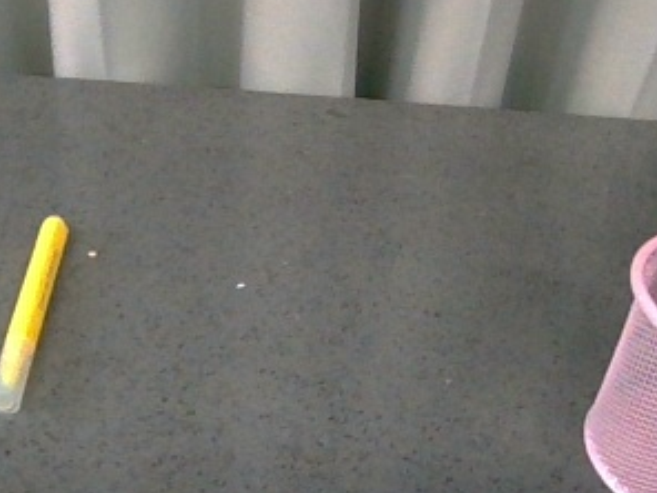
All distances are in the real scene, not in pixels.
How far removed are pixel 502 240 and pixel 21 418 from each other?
295 millimetres

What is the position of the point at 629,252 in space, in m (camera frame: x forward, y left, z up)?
(0.552, -0.178, -0.002)

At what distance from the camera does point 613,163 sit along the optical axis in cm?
63.6

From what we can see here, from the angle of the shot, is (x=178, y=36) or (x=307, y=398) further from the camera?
(x=178, y=36)

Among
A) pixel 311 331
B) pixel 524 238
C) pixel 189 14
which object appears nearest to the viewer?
pixel 311 331

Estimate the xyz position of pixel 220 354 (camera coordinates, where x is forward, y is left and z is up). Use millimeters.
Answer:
(447, 54, -53)

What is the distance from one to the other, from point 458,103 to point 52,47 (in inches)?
12.59

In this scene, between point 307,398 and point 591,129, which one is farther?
point 591,129

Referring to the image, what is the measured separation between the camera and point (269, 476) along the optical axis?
15.51 inches

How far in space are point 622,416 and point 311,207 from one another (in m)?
0.226

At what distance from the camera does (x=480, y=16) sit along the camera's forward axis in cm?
63.1

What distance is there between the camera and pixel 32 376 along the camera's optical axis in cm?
42.0

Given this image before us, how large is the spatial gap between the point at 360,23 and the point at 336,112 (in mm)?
69

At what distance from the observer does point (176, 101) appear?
647mm

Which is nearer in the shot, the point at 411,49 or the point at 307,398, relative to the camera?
the point at 307,398

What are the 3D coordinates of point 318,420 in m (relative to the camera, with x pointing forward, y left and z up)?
(0.421, 0.006, -0.079)

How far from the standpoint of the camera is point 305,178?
58.1 centimetres

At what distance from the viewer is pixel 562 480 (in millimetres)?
412

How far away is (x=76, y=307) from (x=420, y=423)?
0.602ft

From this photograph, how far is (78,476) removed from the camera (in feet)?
1.250

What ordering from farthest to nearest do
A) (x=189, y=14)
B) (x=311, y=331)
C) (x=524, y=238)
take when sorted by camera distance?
(x=189, y=14) → (x=524, y=238) → (x=311, y=331)

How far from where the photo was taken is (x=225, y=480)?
0.390m

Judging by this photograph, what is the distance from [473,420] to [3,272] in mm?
257
